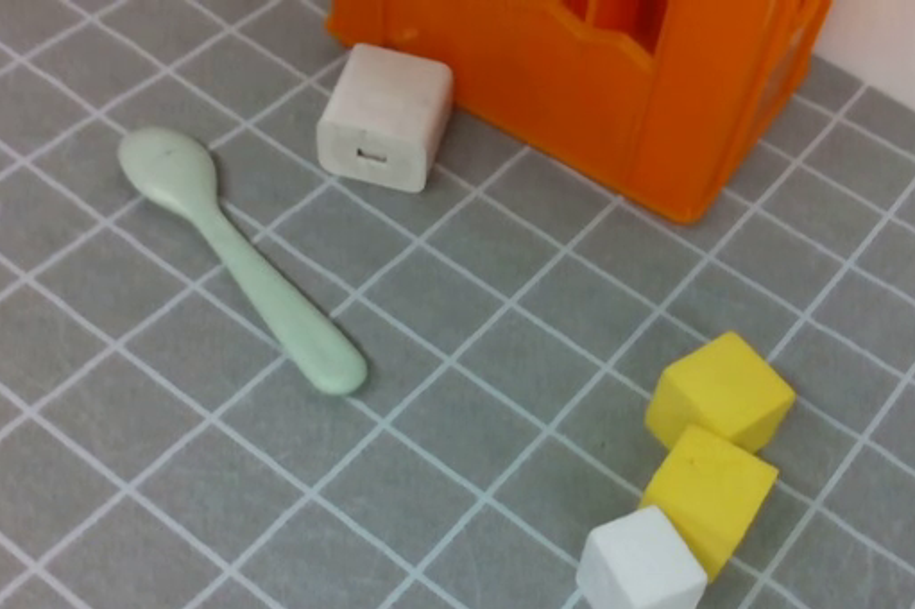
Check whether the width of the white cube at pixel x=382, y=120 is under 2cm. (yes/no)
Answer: no
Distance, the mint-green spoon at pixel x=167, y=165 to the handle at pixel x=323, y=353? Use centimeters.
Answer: 11.7cm
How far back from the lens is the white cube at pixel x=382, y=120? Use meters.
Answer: I'd estimate 0.462m.
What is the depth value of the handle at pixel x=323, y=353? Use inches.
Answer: 16.7in from the camera.
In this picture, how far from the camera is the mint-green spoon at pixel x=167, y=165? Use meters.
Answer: Looks like 0.464m.
